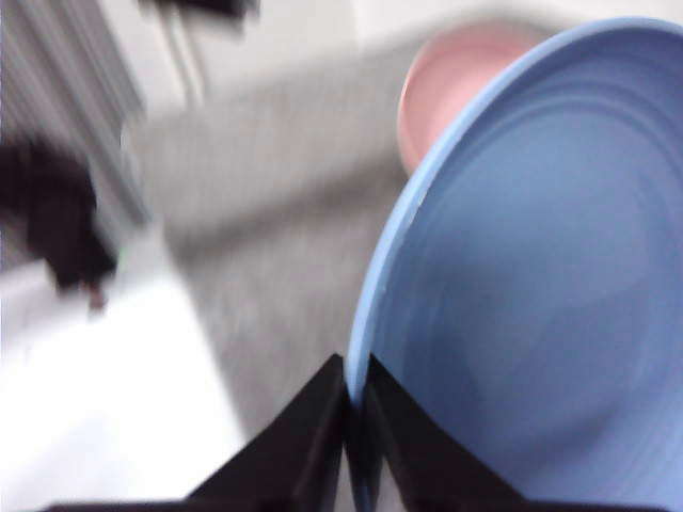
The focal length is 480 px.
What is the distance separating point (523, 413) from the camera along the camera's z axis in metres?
0.16

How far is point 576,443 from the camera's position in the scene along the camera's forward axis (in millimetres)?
167

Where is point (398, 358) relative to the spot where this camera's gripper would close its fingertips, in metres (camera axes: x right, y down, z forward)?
(0.013, 0.000, 0.015)

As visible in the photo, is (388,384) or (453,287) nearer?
(388,384)

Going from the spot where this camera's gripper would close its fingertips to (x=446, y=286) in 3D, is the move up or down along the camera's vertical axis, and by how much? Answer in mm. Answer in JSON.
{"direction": "up", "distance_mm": 20}

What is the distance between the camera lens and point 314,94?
0.79 m

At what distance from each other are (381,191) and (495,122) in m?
0.43

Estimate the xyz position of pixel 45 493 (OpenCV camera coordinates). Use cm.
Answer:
(-21.7, 17.1, 34.2)

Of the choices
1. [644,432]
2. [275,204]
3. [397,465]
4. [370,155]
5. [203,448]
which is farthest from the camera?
[370,155]

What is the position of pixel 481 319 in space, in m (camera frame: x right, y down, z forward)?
(0.041, 0.020, 0.149)

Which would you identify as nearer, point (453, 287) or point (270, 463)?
point (270, 463)

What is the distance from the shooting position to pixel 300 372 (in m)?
0.39

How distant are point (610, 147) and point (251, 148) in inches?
22.80

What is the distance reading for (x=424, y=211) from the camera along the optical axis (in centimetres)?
13.7

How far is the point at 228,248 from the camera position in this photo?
0.53 meters

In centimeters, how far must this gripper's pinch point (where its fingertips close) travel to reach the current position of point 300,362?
28.8

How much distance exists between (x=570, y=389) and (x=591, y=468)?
0.103 ft

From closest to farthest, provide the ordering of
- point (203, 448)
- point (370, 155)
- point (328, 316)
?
point (203, 448) < point (328, 316) < point (370, 155)

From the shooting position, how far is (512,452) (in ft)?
0.52

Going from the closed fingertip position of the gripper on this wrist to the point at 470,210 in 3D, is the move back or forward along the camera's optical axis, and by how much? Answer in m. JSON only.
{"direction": "forward", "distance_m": 0.020}

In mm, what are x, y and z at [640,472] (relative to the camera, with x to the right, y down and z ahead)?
(105, 79, 174)

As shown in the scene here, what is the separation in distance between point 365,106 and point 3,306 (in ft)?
1.73

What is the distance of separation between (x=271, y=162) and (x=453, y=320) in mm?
535

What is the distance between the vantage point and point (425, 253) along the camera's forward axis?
0.456 feet

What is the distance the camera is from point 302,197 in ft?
1.89

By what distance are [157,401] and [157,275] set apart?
15.7 centimetres

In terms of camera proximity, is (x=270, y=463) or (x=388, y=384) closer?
(x=270, y=463)
